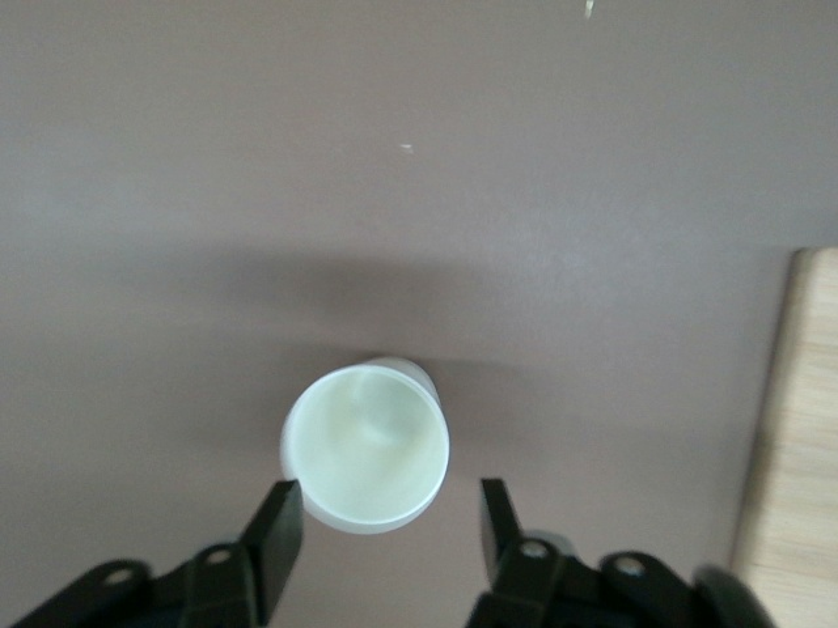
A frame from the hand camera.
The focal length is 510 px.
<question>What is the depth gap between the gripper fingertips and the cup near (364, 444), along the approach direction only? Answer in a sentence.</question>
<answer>The gripper's remaining advance to be level with the cup near (364, 444) is 0.114 m.</answer>
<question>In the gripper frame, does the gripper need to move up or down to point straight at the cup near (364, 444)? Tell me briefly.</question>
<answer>Go down.</answer>
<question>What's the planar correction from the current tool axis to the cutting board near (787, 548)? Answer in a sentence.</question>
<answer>It's 0.214 m to the right and 0.082 m down in the gripper's frame.</answer>
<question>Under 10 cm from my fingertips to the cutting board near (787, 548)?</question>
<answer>No.</answer>
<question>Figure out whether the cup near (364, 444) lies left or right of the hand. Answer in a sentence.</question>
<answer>To bring the tool in line with the cup near (364, 444), nudge it left.</answer>
